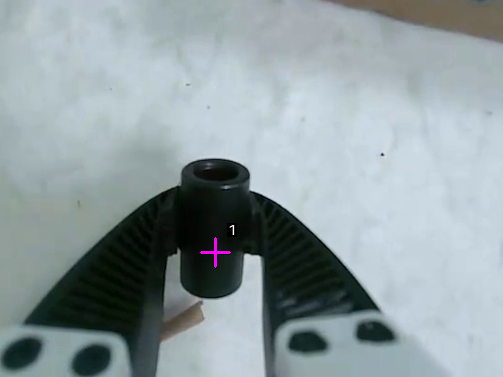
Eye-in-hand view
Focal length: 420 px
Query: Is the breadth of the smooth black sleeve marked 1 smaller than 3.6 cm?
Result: Yep.
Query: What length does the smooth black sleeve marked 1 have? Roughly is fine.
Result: In real life, the smooth black sleeve marked 1 is about 4 cm long.
